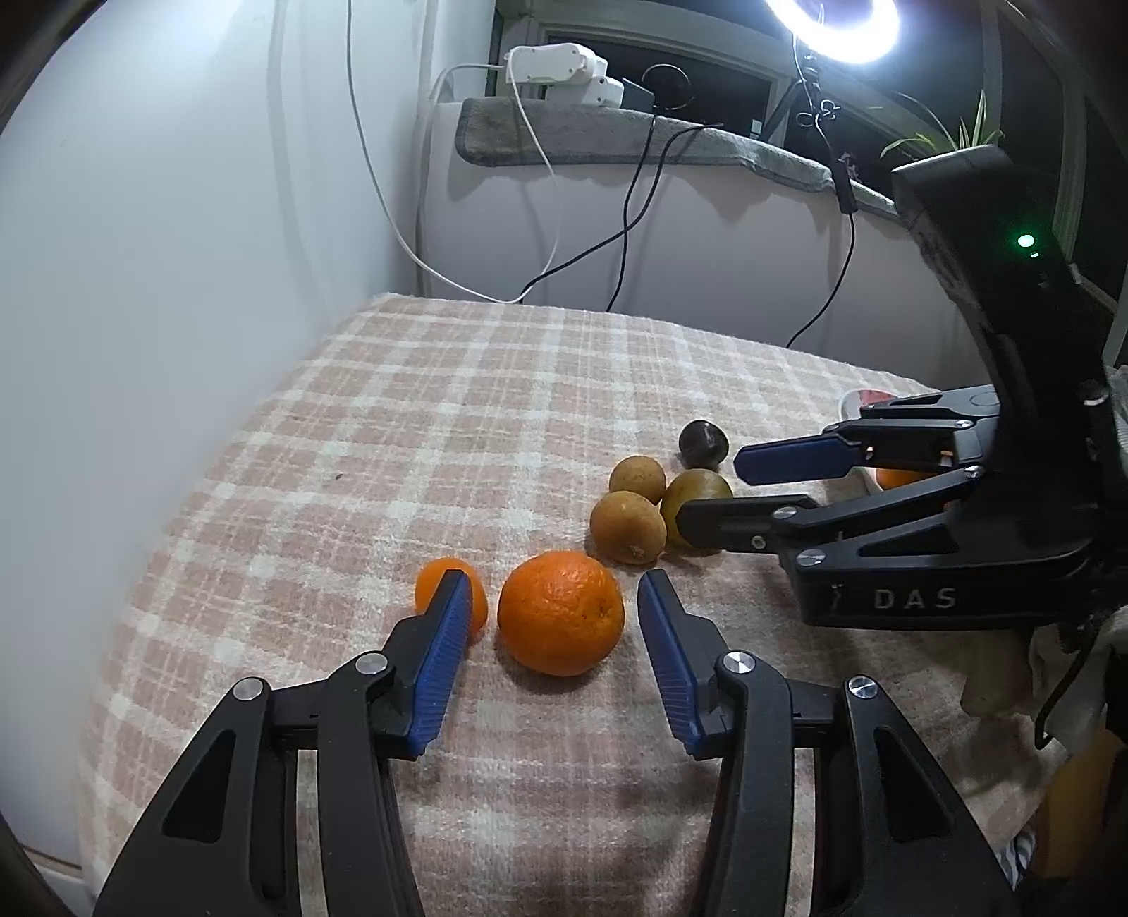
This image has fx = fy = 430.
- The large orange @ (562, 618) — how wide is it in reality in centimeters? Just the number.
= 3.7
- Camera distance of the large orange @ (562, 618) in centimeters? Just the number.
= 11.2
